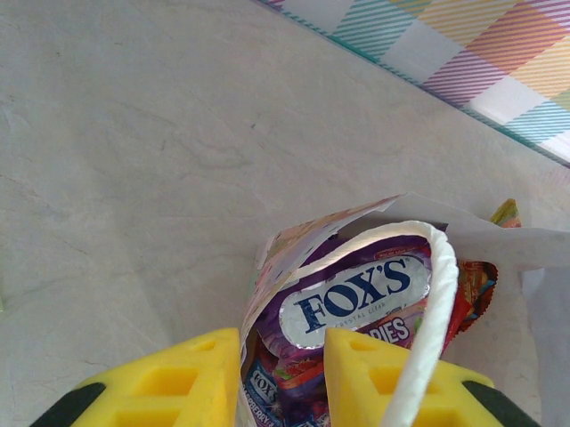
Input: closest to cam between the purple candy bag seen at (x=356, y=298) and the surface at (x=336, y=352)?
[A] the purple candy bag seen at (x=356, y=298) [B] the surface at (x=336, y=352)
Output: [B] the surface at (x=336, y=352)
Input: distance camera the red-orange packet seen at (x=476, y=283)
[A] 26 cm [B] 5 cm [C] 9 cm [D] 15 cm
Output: [A] 26 cm
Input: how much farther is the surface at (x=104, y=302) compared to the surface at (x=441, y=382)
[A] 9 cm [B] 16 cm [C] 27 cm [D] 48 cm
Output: [C] 27 cm
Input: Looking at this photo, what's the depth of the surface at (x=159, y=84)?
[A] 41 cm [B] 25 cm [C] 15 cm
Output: [A] 41 cm
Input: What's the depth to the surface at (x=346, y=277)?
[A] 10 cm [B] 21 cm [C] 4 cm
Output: [B] 21 cm
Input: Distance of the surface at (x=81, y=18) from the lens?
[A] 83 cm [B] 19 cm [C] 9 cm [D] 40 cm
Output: [D] 40 cm
